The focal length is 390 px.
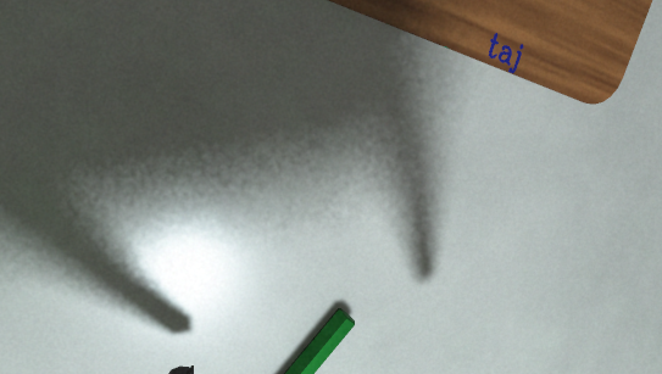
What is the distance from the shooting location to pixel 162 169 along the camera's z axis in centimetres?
9.8

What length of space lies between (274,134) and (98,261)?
0.189 feet

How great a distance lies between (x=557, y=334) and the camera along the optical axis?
0.551 feet

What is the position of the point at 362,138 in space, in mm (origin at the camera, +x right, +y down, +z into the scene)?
(9, -14, 117)

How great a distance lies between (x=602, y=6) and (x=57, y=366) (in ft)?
0.657

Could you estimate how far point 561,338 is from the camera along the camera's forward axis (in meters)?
0.169

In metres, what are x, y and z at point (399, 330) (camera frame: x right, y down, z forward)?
(0.023, 0.051, 0.137)

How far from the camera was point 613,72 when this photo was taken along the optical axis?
14.7 centimetres

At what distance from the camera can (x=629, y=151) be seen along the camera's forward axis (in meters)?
0.160

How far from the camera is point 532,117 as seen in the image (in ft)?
0.455

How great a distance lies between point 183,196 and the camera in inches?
3.98

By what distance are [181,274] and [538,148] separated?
12.6cm

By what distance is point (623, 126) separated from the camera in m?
0.155

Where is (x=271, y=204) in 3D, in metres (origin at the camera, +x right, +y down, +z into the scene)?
(-0.018, 0.005, 0.111)

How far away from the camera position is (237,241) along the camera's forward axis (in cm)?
10.9
